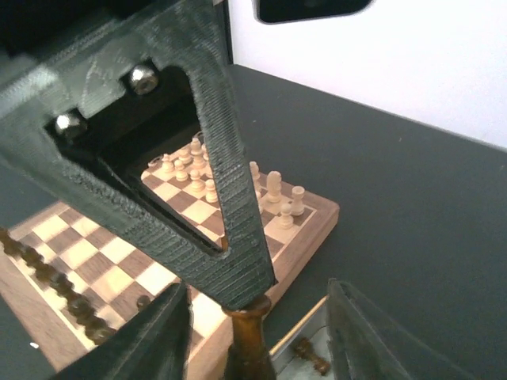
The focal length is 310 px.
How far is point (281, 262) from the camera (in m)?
0.296
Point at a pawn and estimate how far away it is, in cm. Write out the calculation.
Position in the image: (286, 221)
Opposite edges: (286, 203), (286, 229)
Size in pixels = 229 - 203 = 26 px
Physical size ~ 2.8 cm
Depth = focal length * physical size / size in pixels = 310 * 2.8 / 26 = 33.4 cm
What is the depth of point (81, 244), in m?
0.331
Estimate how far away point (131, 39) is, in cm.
7.6
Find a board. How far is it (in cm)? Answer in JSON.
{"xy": [108, 271], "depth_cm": 30.1}
